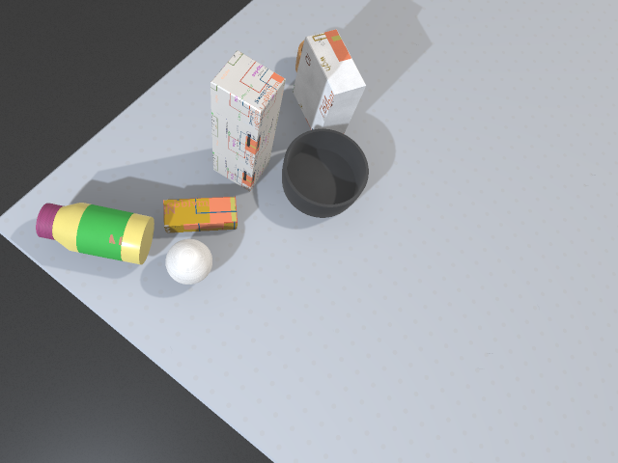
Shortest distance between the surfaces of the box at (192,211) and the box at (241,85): 0.019 m
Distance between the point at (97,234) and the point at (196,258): 0.082 m
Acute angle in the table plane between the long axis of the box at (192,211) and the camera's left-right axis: 7°
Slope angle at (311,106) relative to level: 90°
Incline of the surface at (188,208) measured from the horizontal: 0°
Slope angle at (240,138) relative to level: 90°
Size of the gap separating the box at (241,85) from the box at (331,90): 0.058 m
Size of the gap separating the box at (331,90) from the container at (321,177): 0.004 m
